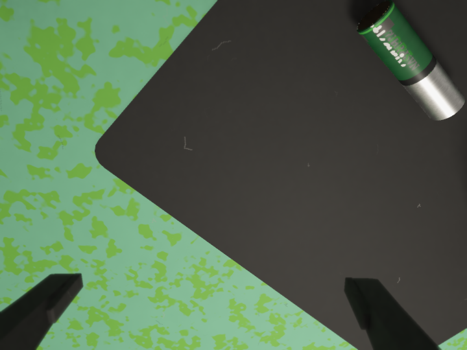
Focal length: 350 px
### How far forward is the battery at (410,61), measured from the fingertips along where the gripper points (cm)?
8.6

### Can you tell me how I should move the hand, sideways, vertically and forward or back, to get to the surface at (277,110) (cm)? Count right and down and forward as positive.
(2.6, -3.9, 10.2)

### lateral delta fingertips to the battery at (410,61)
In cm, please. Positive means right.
8.6

